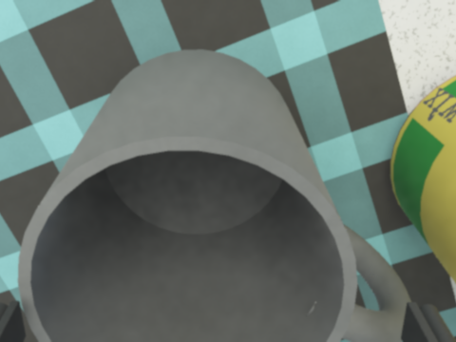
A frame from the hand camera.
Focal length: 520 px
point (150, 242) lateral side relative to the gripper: left
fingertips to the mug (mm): 97
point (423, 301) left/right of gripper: right
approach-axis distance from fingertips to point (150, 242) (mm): 79
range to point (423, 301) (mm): 234
